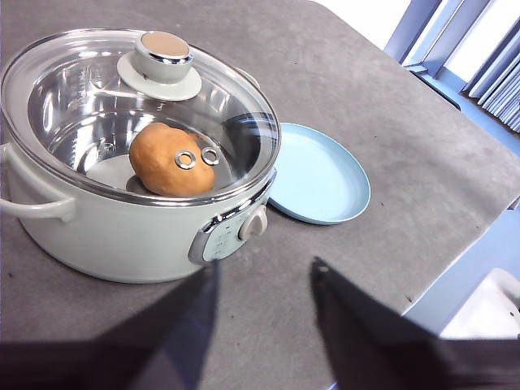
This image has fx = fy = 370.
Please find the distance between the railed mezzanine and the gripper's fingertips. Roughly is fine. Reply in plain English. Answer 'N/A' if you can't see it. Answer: N/A
